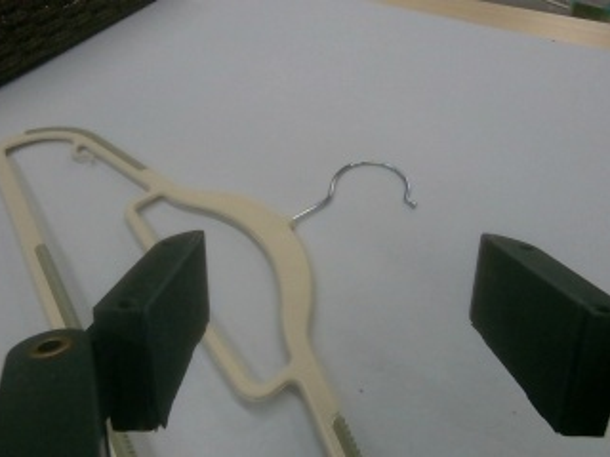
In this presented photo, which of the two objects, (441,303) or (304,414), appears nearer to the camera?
(304,414)

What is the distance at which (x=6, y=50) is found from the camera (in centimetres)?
35.8

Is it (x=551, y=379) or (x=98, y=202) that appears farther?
(x=98, y=202)

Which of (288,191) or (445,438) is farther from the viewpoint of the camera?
(288,191)

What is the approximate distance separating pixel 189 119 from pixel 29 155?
4.75 inches

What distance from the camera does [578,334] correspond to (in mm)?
69

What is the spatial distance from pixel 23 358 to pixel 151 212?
8.05 inches

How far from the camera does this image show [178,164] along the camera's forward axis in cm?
28.3

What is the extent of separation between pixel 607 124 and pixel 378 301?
8.04 inches

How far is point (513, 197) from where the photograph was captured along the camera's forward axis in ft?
0.786

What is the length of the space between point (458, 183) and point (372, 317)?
105mm

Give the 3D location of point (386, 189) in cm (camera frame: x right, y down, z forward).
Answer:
(4.9, -2.4, 25.3)

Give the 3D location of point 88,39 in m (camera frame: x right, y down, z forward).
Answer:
(-0.218, -0.191, 0.412)

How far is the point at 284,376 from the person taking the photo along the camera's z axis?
18.4 centimetres

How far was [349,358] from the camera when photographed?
0.188 metres

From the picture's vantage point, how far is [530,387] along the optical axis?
0.263 ft

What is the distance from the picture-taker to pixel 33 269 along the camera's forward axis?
23.1cm
